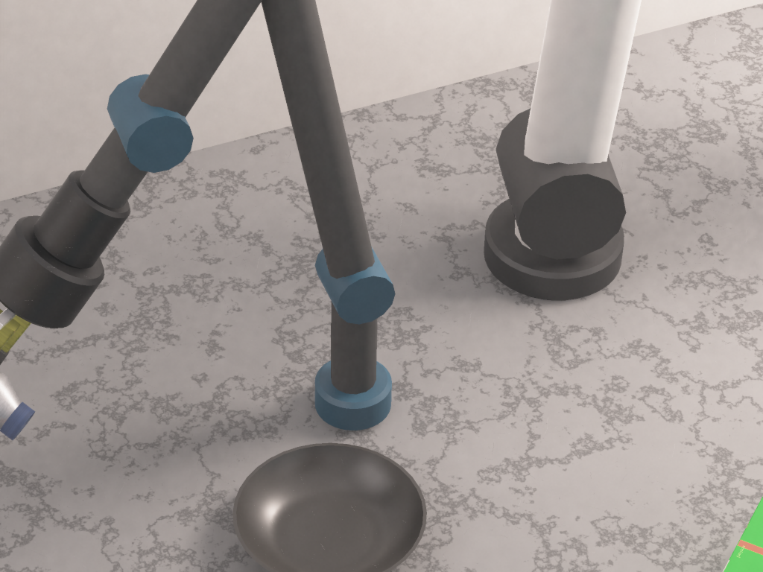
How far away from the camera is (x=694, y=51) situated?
232.4 cm

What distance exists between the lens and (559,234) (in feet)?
6.437

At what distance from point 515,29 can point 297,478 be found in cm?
67.0

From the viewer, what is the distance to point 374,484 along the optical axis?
1803 mm

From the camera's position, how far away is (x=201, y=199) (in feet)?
6.928

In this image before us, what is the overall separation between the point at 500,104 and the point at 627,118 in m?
0.136

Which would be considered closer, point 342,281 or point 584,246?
point 342,281

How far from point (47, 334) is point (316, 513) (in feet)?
1.118

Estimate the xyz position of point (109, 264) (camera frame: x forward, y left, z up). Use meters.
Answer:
(2.034, 0.264, 0.021)

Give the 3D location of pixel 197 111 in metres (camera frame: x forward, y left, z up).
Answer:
(2.141, 0.188, 0.178)

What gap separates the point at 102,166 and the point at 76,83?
0.466m

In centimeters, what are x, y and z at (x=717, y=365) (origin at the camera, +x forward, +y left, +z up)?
(194.4, -31.2, -7.4)

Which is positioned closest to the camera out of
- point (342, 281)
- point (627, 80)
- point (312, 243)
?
point (342, 281)

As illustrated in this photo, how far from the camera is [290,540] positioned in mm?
1766

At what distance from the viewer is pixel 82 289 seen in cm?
163.9

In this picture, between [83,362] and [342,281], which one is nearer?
[342,281]

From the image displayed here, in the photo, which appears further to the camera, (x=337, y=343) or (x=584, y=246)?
(x=584, y=246)

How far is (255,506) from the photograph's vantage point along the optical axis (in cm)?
177.7

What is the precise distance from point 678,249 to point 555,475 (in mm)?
340

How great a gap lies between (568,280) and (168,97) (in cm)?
54.8

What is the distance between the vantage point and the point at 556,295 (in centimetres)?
199.7

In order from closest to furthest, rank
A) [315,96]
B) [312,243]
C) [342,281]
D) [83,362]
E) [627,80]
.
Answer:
[315,96] → [342,281] → [83,362] → [312,243] → [627,80]

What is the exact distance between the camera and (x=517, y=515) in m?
1.798
